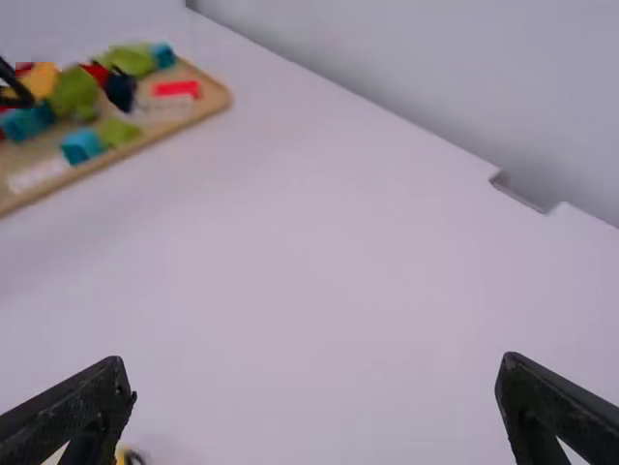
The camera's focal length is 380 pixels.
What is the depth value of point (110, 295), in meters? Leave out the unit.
0.328
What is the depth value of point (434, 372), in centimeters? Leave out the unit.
27.0
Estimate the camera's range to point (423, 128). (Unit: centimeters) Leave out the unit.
49.3
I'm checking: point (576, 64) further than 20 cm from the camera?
yes
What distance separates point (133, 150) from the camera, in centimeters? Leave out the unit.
45.6
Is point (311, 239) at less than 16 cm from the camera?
no
